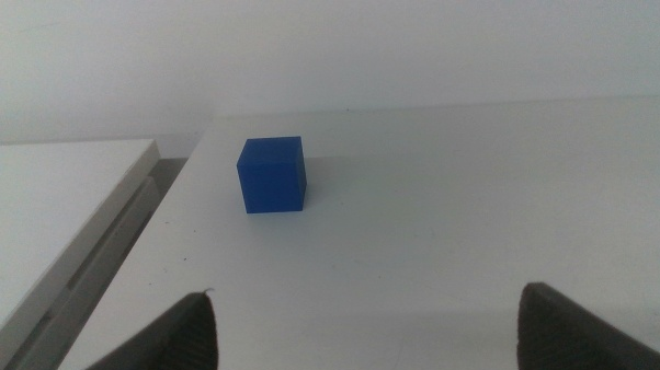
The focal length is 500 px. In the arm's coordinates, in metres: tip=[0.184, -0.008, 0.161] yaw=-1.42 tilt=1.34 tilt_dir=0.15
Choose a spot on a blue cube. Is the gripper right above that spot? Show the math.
Blue cube: pixel (272, 174)
Where the gripper would land: below the picture
Gap right in the picture: about -0.068 m
Gap up in the picture: about 0.270 m
Picture right, in the arm's axes = (cos(yaw), sin(yaw)) = (cos(-1.42), sin(-1.42)) = (0.150, -0.989)
Picture up, in the arm's axes = (-sin(yaw), cos(yaw)) = (0.989, 0.150)
Move = gap right * picture right + gap up * picture up = -0.068 * (0.150, -0.989) + 0.270 * (0.989, 0.150) = (0.257, 0.108) m
Goal = tip + move = (0.184, -0.008) + (0.257, 0.108) = (0.441, 0.100) m
Length of the move = sqrt(0.257^2 + 0.108^2) = 0.279 m
Lined up (within 0.02 m)? 0.279 >= 0.02, so no
